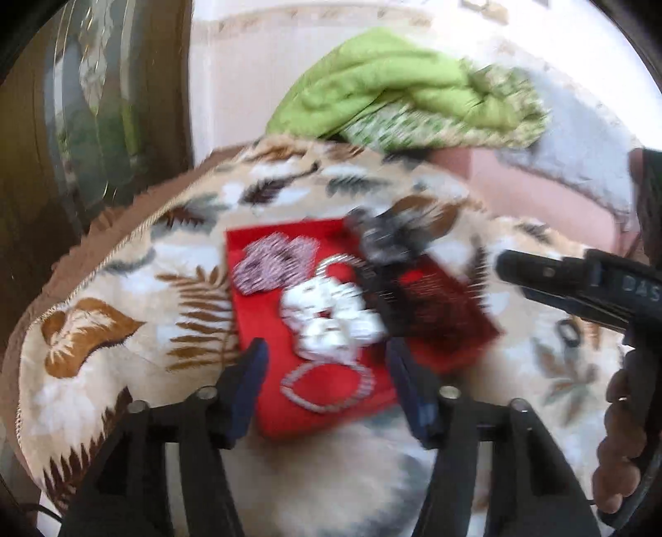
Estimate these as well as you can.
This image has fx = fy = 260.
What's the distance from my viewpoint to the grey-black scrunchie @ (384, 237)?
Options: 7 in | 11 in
11 in
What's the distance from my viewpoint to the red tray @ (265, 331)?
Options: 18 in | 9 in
9 in
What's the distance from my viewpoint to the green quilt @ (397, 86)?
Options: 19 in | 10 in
19 in
